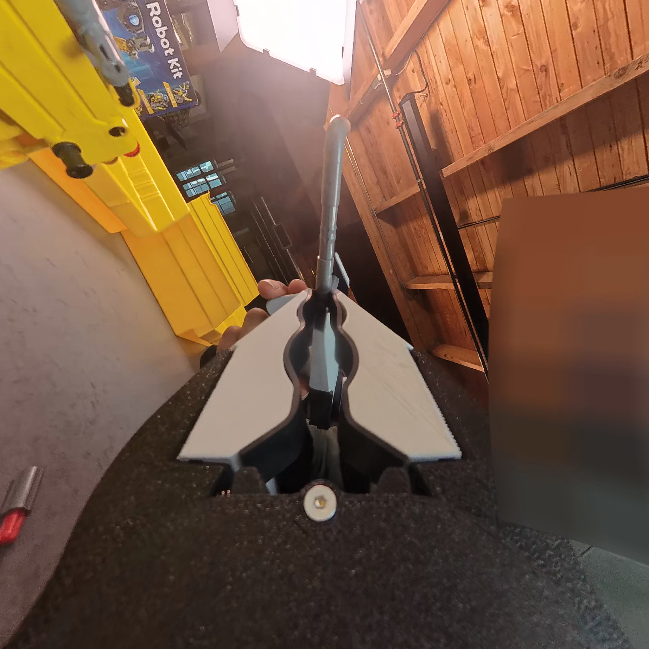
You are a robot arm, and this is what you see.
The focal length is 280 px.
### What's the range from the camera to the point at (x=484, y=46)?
223.8 cm

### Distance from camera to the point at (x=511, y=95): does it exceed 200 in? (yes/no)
no

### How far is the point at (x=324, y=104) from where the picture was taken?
381.8 cm

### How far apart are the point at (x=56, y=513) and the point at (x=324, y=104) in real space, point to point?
478.9 cm

